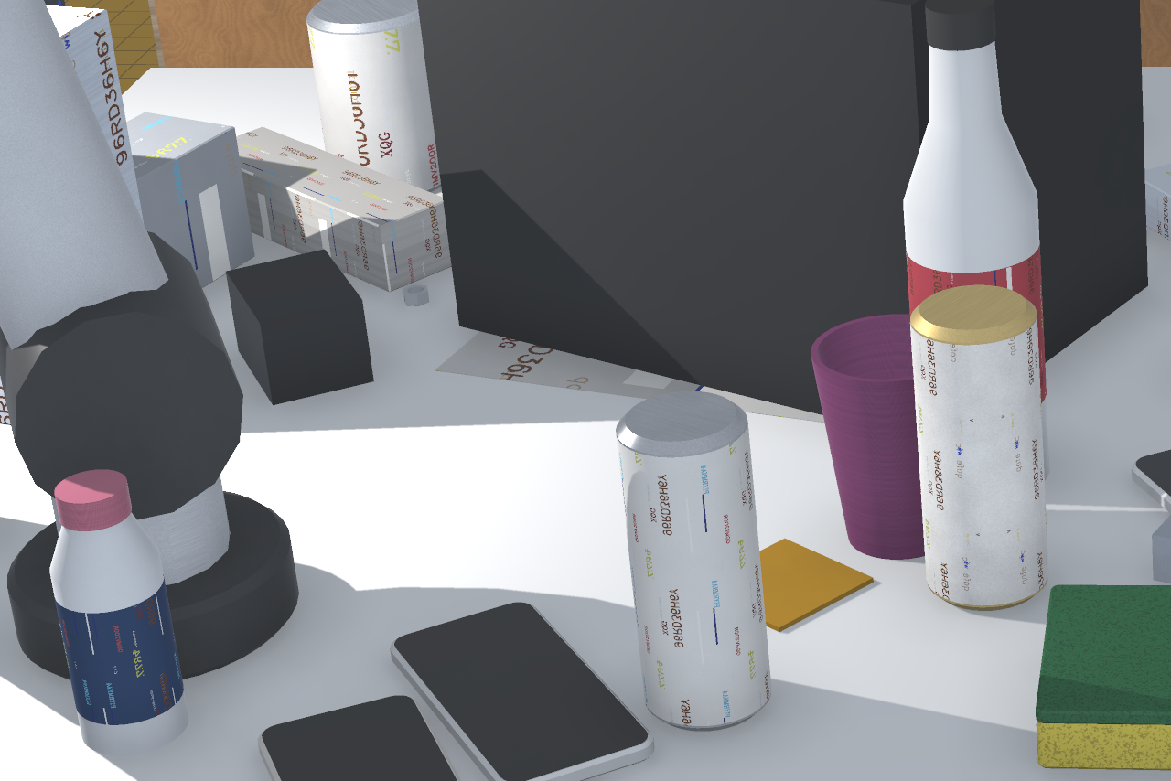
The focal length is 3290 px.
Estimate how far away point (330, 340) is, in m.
1.676
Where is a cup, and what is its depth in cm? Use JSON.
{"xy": [873, 432], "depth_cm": 143.5}
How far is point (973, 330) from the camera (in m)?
1.362
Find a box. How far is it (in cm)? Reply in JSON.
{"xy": [342, 210], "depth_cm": 180.3}
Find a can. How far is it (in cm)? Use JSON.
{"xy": [694, 560], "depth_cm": 131.6}
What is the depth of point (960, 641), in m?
1.399
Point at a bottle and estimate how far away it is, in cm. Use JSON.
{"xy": [115, 619], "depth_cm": 135.6}
